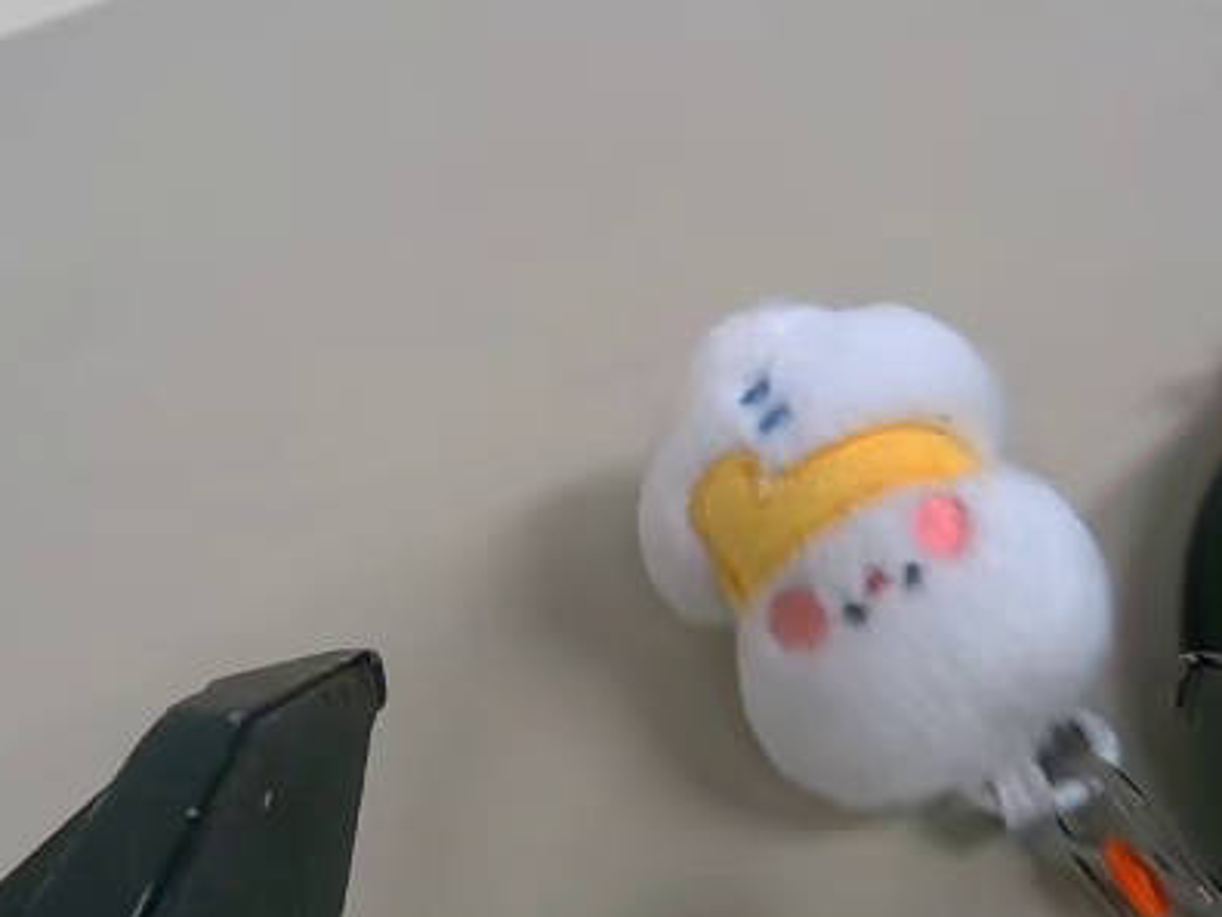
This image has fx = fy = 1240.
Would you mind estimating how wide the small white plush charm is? 4.6 cm
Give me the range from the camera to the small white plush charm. 15.2 cm
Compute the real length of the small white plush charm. 8.1 cm
